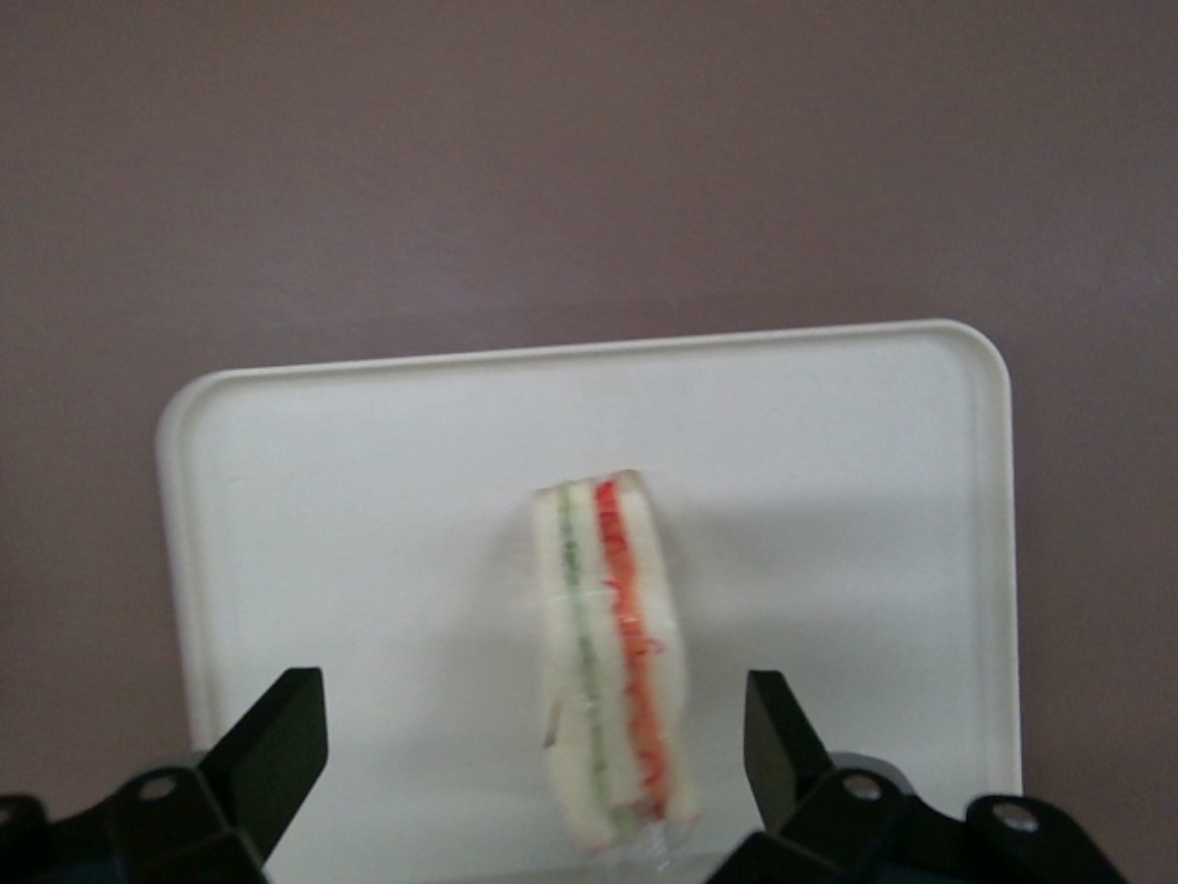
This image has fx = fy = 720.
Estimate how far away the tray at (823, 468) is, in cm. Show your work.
Real size ~ 38.8 cm
Edges: (183, 640), (1013, 579)
Size in pixels = sqrt((1013 - 183)**2 + (640 - 579)**2) = 832 px
Distance from the camera = focal length * real size / size in pixels = 720 * 38.8 / 832 = 33.6 cm
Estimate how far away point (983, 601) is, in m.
0.34
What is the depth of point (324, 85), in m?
0.31
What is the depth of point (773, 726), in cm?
12.2
